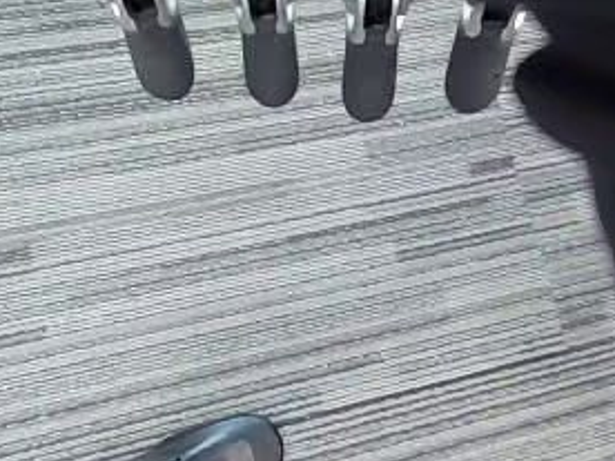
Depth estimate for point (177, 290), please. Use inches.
23.6 inches
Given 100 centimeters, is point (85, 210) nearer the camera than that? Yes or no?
yes
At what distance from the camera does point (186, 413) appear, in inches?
23.0 inches
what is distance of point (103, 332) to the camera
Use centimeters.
58.0 centimeters
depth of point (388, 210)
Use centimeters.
65.2 centimeters
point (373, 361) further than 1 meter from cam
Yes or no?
no
